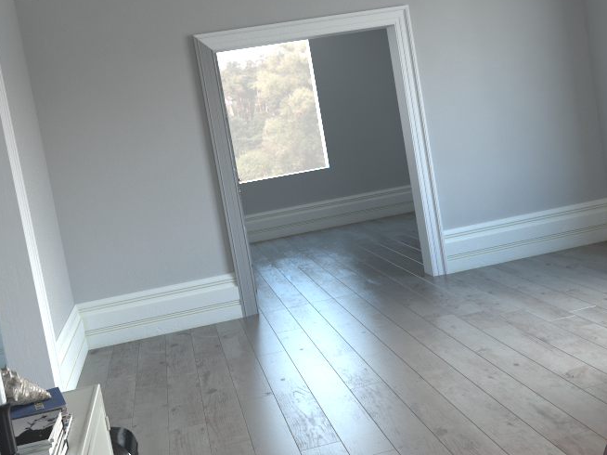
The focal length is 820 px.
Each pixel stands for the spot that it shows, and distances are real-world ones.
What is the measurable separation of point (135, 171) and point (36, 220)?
3.78 feet

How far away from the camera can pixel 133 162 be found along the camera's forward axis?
20.5ft

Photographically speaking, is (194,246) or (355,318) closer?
(355,318)

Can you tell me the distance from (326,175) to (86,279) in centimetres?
487

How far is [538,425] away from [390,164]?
7.44 metres

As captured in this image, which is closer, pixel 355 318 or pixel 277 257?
pixel 355 318

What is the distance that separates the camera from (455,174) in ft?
22.0

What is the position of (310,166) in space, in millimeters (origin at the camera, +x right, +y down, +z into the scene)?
(112, -961, 12964)

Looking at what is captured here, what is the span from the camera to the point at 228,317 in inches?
254

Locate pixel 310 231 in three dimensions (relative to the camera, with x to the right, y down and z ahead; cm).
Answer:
(9, 5, 1059)

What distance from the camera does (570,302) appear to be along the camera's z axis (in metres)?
5.28

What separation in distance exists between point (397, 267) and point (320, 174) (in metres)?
3.49

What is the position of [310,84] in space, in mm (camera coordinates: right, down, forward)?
(110, -2235, 12829)

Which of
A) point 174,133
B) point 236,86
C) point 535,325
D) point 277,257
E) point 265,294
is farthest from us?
point 236,86

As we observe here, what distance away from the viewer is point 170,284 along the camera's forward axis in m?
6.39

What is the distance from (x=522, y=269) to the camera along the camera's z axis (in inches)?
253

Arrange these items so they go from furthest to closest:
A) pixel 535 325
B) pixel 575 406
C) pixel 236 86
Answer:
1. pixel 236 86
2. pixel 535 325
3. pixel 575 406

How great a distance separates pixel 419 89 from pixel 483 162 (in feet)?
2.67

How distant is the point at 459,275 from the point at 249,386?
2.50m

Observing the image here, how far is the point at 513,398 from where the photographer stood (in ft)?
12.6

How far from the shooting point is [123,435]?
2.92 m

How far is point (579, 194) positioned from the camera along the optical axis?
22.7 ft

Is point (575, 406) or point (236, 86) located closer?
point (575, 406)
